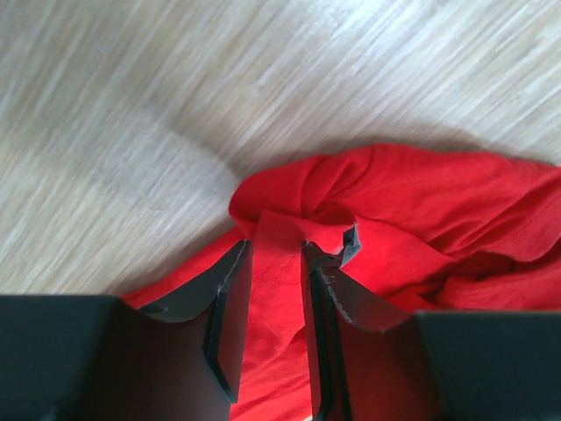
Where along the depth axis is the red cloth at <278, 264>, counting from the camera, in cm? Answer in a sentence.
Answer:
In camera coordinates, the red cloth at <278, 264> has a depth of 17.3 cm.
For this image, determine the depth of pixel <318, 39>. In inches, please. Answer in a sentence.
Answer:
The estimated depth of pixel <318, 39> from the camera is 5.3 in.
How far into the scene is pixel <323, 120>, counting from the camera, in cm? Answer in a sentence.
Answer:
Measured from the camera, pixel <323, 120> is 15.7 cm away.
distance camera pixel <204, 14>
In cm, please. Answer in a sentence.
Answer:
From where the picture was taken, pixel <204, 14> is about 12.0 cm away.
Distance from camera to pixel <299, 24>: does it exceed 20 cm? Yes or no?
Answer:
No.
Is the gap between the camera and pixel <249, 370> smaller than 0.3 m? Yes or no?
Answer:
Yes.
